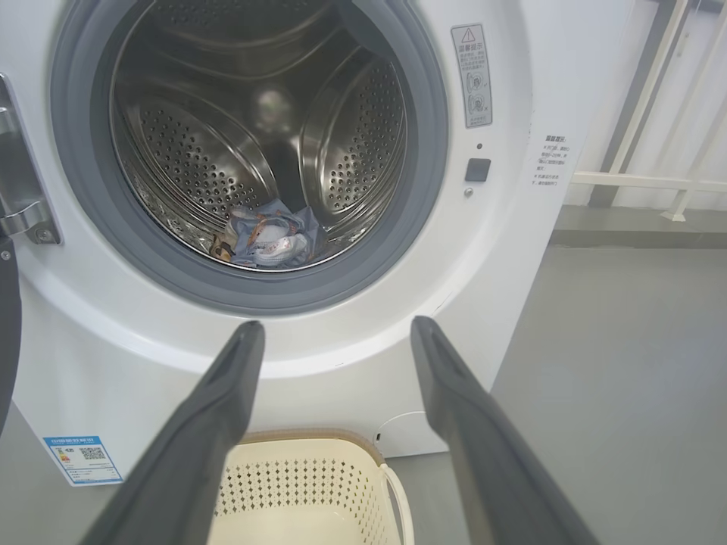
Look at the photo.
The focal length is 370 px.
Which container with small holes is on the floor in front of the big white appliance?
Basket

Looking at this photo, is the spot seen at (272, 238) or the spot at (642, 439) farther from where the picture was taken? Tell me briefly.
The spot at (642, 439) is farther.

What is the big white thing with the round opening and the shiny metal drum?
It is a front-loading washing machine.

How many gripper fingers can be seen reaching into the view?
There are two gripper fingers.

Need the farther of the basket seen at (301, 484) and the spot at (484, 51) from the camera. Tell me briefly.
It would be the basket seen at (301, 484).

